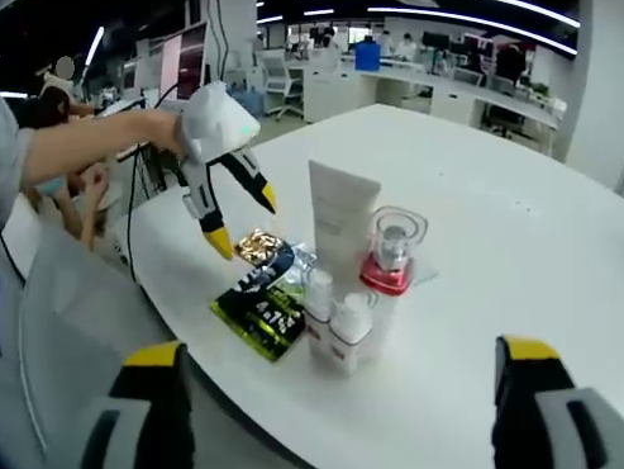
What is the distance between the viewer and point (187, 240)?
1.360 ft

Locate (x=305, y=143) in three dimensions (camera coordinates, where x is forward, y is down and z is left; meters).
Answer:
(0.709, -0.250, 0.021)

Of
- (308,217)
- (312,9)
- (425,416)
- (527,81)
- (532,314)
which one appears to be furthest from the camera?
(312,9)

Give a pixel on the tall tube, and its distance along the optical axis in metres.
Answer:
(341,221), 0.194 metres

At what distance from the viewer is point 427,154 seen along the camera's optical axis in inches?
25.47

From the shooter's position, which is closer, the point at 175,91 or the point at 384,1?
the point at 175,91

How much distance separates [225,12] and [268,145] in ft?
13.948

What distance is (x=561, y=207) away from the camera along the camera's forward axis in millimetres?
445

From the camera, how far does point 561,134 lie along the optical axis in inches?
60.52

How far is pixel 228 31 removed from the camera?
3208 mm

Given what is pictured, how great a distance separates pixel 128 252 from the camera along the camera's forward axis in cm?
39.2

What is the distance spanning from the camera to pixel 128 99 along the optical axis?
1103mm

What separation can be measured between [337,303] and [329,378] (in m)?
0.114

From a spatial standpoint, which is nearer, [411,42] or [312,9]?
[411,42]

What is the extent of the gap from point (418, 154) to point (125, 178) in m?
1.555

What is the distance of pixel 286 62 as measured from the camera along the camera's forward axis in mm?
2949

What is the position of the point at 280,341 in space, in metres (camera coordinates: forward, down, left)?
(0.274, 0.116, 0.036)

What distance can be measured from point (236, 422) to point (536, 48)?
558.4cm
